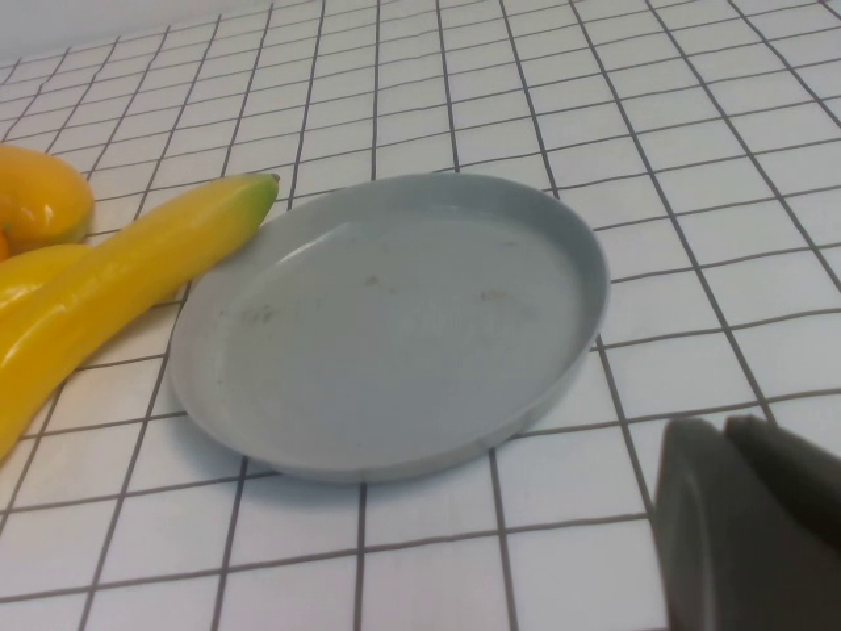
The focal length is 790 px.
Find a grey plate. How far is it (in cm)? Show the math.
Location: (410, 316)
Opposite edges: (175, 383), (607, 275)
Size in the image = √((607 − 175)² + (383 − 275)²) = 445 px
Physical size ≈ 17.8 cm
Depth = focal length × physical size / size in the image = 790 × 17.8 / 445 = 31.6 cm
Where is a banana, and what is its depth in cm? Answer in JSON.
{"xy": [24, 272], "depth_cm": 37.5}
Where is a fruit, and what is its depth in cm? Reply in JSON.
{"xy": [74, 314], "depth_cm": 34.0}
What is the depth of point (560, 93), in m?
0.474
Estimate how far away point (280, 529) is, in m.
0.275
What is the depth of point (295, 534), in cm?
27.2
